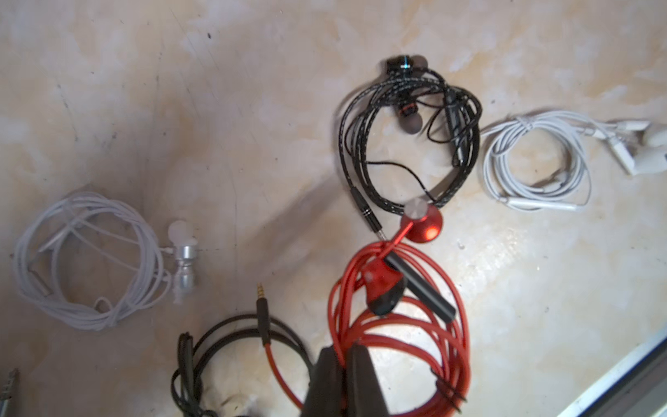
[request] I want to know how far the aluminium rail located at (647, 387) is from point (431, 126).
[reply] 199 millimetres
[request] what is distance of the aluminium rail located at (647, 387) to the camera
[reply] 164 millimetres
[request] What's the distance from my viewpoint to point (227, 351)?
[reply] 169 millimetres
